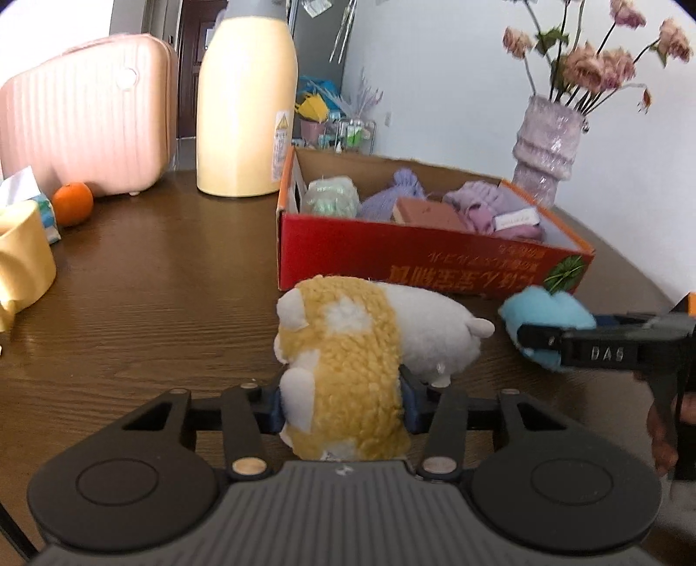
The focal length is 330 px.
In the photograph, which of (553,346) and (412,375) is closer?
(412,375)

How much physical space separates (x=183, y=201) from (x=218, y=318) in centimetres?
24.8

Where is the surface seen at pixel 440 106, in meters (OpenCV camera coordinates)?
(0.415, -0.813, 1.236)

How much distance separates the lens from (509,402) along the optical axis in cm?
8.4

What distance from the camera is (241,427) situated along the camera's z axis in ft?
0.243

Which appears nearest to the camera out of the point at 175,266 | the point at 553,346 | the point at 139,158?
the point at 553,346

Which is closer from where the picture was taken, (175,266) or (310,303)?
(310,303)

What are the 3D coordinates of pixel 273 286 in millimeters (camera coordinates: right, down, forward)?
(-62, -3, 270)

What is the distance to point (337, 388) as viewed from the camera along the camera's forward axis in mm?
108

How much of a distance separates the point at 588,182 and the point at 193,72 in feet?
15.282

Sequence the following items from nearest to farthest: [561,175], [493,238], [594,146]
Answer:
[493,238] < [561,175] < [594,146]

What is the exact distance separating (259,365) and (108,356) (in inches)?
4.44

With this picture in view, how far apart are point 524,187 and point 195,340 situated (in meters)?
0.643

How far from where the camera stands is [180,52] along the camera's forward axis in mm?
3076

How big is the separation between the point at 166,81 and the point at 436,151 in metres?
1.217

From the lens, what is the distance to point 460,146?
1148 millimetres

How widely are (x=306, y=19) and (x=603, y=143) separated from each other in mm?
2720

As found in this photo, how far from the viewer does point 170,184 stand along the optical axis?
43.4cm

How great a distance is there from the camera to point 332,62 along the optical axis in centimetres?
242.4

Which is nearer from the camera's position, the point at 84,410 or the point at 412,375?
the point at 412,375

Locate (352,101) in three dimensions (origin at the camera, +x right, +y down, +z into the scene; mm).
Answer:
(48, -1519, 2316)

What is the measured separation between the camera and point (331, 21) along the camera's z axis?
2140mm

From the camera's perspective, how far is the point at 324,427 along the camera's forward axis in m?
0.105
